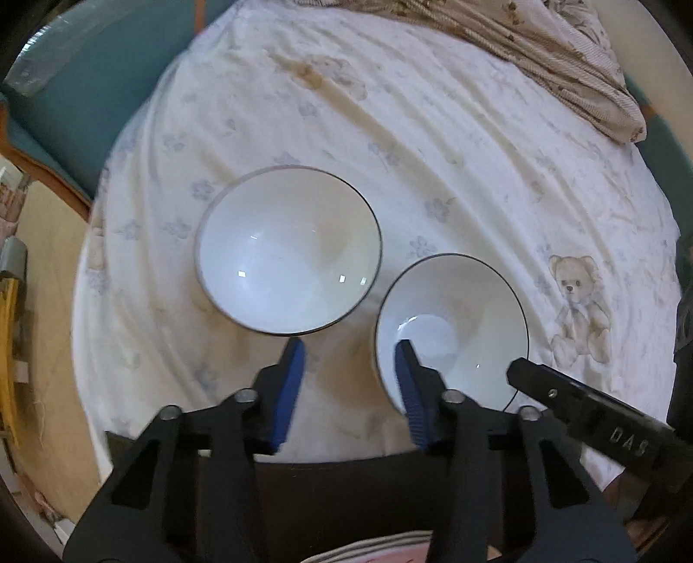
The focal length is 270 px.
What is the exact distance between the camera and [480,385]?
0.552 ft

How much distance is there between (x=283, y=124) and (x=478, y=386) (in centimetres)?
28.9

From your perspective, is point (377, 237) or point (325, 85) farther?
point (325, 85)

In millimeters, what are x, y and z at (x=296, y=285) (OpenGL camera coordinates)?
(-38, -6, -194)

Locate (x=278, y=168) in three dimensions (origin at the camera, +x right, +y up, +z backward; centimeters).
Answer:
(-4.8, 7.5, -16.9)

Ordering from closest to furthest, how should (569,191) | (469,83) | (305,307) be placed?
(305,307)
(569,191)
(469,83)

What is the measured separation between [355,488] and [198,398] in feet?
0.441

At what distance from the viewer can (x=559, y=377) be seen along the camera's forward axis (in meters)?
0.101

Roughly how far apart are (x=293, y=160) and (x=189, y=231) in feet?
0.364

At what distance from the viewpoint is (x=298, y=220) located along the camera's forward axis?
19.7 centimetres

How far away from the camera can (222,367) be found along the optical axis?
0.553ft

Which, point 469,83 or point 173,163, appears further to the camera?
point 469,83

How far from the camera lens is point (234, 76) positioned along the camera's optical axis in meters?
0.247

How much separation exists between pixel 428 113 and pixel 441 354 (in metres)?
0.262

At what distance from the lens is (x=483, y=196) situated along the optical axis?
23.5cm

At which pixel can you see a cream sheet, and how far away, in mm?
(433,130), 251 mm

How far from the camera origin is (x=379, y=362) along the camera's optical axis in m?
0.136

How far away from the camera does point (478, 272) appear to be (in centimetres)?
16.6
